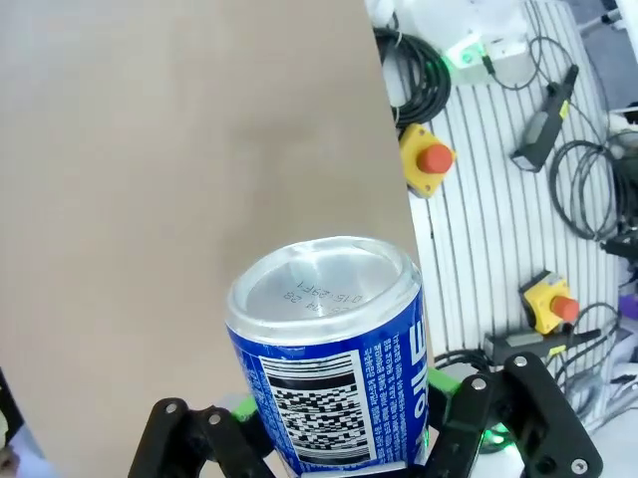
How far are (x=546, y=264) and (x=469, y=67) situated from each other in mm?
368

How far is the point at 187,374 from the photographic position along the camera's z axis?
38.7cm

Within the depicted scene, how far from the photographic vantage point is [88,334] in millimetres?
367

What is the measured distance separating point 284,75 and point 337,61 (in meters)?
0.061

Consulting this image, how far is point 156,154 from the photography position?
1.161 feet

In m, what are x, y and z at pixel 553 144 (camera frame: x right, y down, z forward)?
(0.382, -0.189, 0.503)

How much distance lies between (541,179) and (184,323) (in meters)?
0.601

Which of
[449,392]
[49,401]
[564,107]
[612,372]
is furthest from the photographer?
[612,372]

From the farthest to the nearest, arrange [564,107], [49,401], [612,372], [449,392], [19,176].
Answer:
1. [612,372]
2. [564,107]
3. [49,401]
4. [19,176]
5. [449,392]

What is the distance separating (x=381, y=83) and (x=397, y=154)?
85 millimetres

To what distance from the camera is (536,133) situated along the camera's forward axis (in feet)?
1.656

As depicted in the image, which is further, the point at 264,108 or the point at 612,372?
the point at 612,372

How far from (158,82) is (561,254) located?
2.272 feet

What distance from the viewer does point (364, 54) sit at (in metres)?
0.364

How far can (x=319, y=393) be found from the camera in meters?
0.091

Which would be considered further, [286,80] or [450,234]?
[450,234]

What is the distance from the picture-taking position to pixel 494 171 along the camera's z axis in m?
0.536

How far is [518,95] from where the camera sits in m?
0.523

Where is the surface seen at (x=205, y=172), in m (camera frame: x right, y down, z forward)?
(-0.129, -0.090, 0.363)

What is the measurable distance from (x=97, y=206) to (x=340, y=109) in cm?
29.6

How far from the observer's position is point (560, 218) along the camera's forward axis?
1.838 ft

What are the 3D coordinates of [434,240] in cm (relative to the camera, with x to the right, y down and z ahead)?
(16.6, -2.5, 53.9)
